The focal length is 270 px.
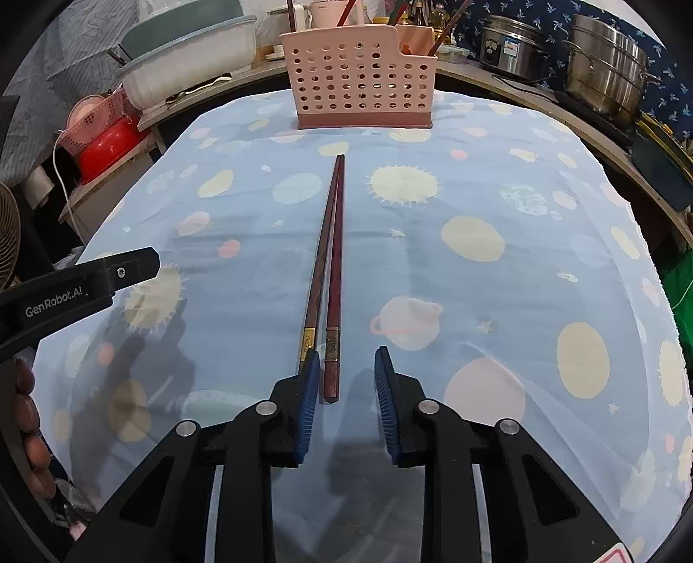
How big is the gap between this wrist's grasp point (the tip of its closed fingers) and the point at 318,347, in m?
0.026

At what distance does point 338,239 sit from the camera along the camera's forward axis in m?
0.192

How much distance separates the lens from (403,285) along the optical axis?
0.550 ft

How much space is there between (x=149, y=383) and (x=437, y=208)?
0.837ft

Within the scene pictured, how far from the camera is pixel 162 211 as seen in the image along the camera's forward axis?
0.813 feet

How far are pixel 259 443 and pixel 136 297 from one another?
7.88 inches

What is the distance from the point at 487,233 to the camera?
0.187 meters

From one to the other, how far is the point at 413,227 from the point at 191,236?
19.5 cm

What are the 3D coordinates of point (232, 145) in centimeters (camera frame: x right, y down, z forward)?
(-16.3, -20.5, 31.3)

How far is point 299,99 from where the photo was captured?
11.29 inches

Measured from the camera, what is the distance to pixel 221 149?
1.027 feet

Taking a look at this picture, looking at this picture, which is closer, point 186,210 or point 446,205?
point 446,205

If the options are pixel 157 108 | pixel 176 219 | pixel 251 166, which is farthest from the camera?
pixel 157 108

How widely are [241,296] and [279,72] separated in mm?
662

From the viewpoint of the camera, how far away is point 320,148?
0.280m

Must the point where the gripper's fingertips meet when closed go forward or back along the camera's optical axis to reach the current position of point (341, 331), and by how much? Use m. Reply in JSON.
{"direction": "forward", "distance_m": 0.024}

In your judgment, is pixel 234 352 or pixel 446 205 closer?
pixel 234 352

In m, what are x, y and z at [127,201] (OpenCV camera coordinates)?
(-0.329, -0.134, 0.282)

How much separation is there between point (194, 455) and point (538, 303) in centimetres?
19.7

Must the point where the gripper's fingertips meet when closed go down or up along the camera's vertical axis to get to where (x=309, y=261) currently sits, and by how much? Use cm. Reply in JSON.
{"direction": "up", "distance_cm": 5.7}

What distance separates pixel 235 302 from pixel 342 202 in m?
0.118

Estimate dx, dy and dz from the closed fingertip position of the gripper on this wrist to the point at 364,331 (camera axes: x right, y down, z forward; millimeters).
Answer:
(8, -14, 23)

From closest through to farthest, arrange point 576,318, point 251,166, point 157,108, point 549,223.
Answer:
1. point 576,318
2. point 549,223
3. point 251,166
4. point 157,108

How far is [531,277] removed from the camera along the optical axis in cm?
16.0

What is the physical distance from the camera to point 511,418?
111 mm

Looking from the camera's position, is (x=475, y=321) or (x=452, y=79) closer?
(x=475, y=321)

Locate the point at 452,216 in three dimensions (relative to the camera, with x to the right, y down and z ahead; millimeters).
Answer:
(84, -60, 200)
